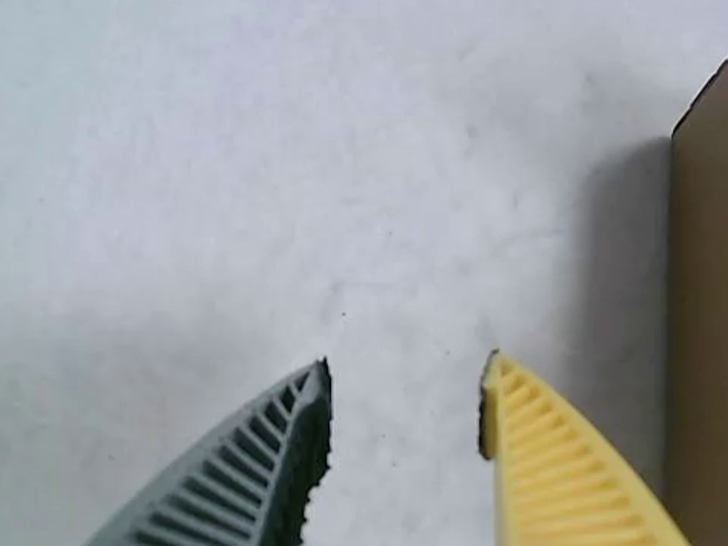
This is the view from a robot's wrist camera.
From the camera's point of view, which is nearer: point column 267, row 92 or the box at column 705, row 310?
The box at column 705, row 310.
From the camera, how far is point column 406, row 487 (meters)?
0.198m.
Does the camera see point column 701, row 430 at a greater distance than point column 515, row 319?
No.
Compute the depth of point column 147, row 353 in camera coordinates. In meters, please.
0.209m.
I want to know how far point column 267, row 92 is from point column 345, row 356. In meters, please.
0.106m.
